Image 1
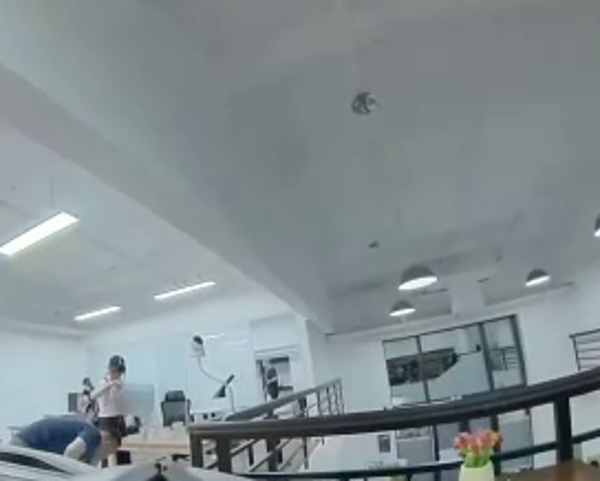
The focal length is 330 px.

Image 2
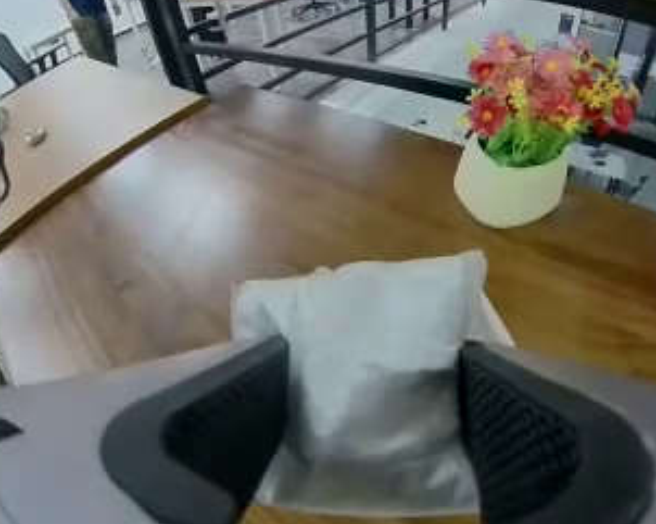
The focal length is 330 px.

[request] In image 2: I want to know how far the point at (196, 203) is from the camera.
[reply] 1.5 feet
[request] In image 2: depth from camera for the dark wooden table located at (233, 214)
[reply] 1.4 feet
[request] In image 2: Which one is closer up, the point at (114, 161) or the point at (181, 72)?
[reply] the point at (114, 161)
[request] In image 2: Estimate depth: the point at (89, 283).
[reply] 1.3 feet
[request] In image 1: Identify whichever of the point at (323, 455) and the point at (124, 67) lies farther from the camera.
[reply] the point at (323, 455)
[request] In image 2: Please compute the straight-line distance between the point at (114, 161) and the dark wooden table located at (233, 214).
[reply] 1.1 feet
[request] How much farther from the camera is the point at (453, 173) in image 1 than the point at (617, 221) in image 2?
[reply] 16.3 feet
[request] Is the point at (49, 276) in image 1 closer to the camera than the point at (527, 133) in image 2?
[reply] no
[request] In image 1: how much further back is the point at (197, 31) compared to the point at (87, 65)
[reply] 3.5 feet
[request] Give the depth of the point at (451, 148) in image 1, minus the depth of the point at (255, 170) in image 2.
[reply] 13.8 feet
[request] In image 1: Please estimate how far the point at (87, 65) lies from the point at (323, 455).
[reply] 16.0 feet
